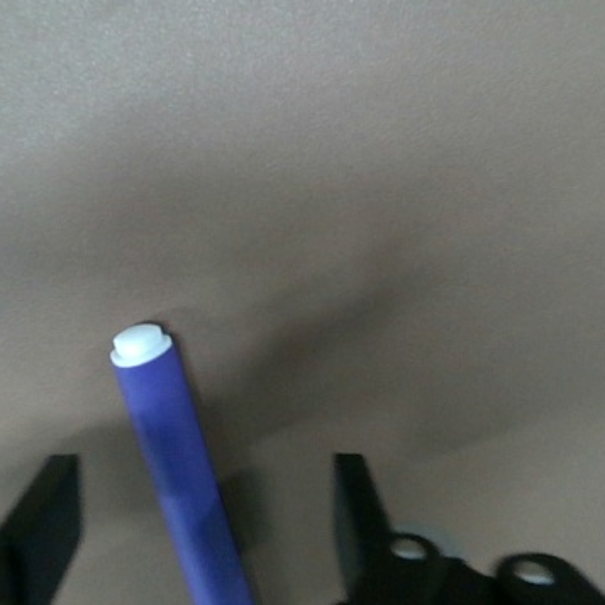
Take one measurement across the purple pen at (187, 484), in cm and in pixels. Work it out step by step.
Actual size ~ 1.4 cm
Opposite edges: (157, 494), (213, 476)
Size in pixels = sqrt((213 - 157)**2 + (494 - 476)**2) = 59 px
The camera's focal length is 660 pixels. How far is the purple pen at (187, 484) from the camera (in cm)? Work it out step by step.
Distance from the camera = focal length * actual size / size in pixels = 660 * 1.4 / 59 = 15.7 cm
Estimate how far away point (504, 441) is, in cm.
17.2
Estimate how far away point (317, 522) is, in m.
0.175
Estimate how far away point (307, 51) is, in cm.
15.0
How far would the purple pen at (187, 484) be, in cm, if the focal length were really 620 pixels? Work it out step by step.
Distance from the camera = focal length * actual size / size in pixels = 620 * 1.4 / 59 = 14.7 cm
